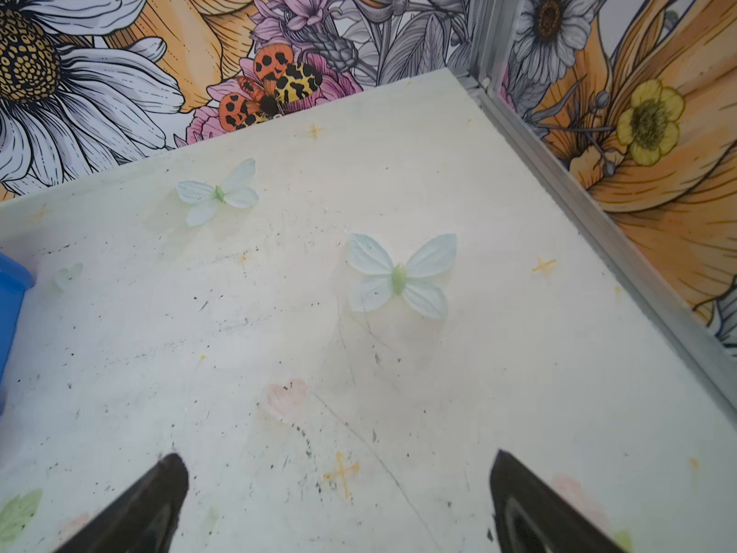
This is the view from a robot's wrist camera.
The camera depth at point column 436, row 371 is 9.3 inches.
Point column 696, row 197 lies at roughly 11.1 inches from the camera.
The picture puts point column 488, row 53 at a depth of 17.4 inches.
